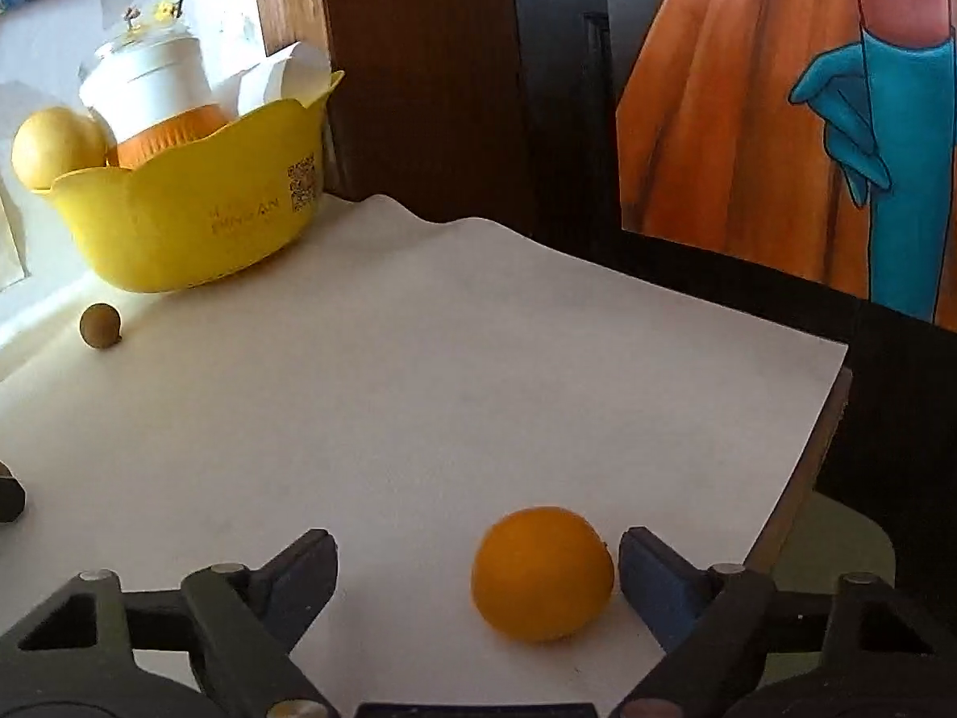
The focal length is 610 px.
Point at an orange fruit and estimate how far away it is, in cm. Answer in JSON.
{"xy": [542, 573], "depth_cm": 13.6}
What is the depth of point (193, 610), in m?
0.078
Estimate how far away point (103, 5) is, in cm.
32.9
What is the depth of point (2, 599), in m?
0.161
